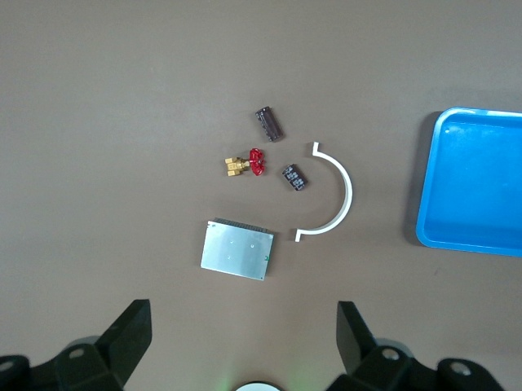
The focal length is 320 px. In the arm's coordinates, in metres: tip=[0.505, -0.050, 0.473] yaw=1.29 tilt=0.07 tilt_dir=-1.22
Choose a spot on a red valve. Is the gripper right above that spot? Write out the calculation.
Red valve: at (256, 159)
Spot straight below the gripper: (272, 198)
Offset right in the image ≈ -0.027 m
Offset up in the image ≈ 0.081 m
Image right, in the arm's axes = (cos(yaw), sin(yaw)) = (cos(1.29), sin(1.29)) = (0.277, 0.961)
Image up, in the arm's axes = (-sin(yaw), cos(yaw)) = (-0.961, 0.277)
Move = offset right * image right + offset up * image up = -0.027 * (0.277, 0.961) + 0.081 * (-0.961, 0.277) = (-0.085, -0.004) m
Goal = tip + move = (0.505, -0.050) + (-0.085, -0.004) = (0.420, -0.054) m
Distance to move = sqrt((-0.085)^2 + (-0.004)^2) = 0.085 m
Lined up (within 0.02 m)? 0.085 >= 0.02, so no
